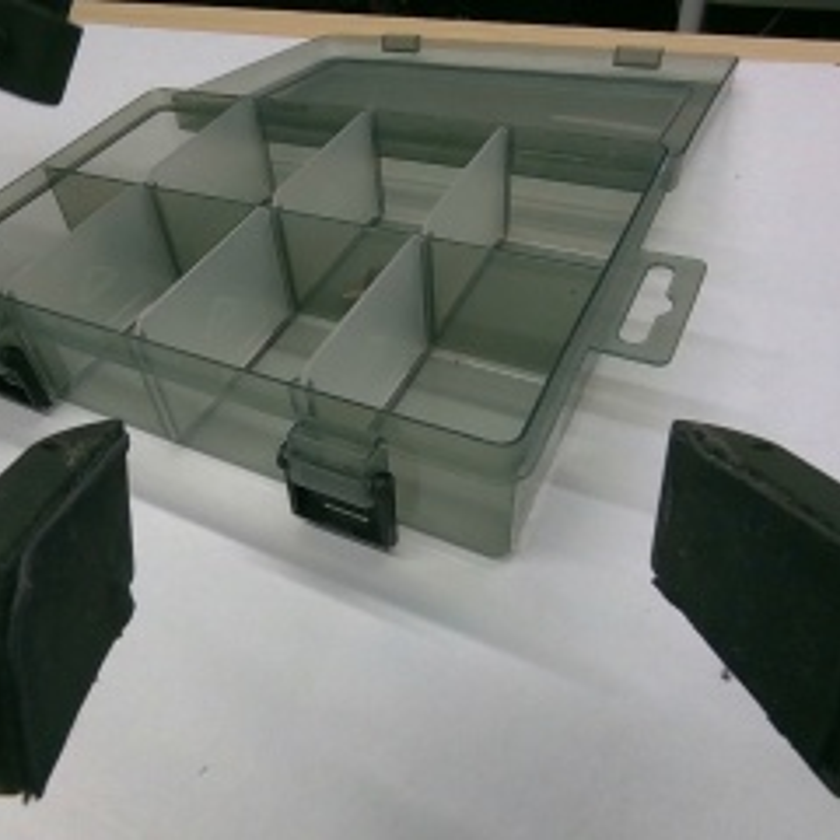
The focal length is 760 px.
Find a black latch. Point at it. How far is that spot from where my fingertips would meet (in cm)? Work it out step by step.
Where the fingertips would meet: at (387, 463), depth ≈ 11.2 cm
Black latch: at (337, 463), depth ≈ 16.6 cm
Forward = object depth - fingertip depth = 16.6 - 11.2 = 5.4 cm
Right of the fingertips ≈ -0.7 cm
Down from the fingertips ≈ 0.3 cm
Total distance = √(forward² + right² + down²) = √(5.4² + (-0.7)² + 0.3²) = 5.5 cm
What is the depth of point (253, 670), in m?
0.166
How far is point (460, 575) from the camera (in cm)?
17.5
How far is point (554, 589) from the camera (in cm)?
17.0
